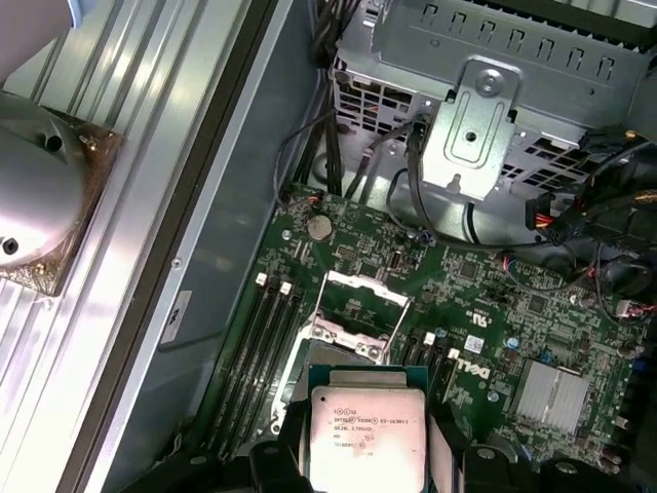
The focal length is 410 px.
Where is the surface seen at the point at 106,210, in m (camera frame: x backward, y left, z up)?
(-0.369, 0.201, 0.040)

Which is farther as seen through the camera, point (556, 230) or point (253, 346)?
point (253, 346)

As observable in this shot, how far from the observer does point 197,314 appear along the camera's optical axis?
0.249m

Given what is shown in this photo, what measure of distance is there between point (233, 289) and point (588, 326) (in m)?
0.276

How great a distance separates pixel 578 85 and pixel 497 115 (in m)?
0.053

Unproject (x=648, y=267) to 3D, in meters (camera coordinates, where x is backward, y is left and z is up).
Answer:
(-0.296, -0.237, -0.010)

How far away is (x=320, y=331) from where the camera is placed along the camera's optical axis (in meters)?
0.318

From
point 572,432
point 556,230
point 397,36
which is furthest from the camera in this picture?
point 572,432

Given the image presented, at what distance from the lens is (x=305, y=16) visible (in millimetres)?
238

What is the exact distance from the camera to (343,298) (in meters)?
0.326

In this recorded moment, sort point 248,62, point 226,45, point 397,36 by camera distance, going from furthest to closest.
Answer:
1. point 226,45
2. point 397,36
3. point 248,62

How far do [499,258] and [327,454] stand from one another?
232 mm

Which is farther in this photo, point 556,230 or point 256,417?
point 256,417

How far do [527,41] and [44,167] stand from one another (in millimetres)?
362

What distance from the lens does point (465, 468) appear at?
100 millimetres

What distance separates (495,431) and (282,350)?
17.5cm

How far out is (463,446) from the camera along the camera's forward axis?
0.379 feet

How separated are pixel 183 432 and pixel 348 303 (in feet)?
0.536

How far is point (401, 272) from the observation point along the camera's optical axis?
1.066 ft

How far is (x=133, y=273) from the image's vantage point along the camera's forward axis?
0.364 metres

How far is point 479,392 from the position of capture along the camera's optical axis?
31.3 centimetres

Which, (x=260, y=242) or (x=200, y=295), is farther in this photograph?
(x=260, y=242)

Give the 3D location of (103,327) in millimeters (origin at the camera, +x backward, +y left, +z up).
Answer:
(-360, 199, -65)
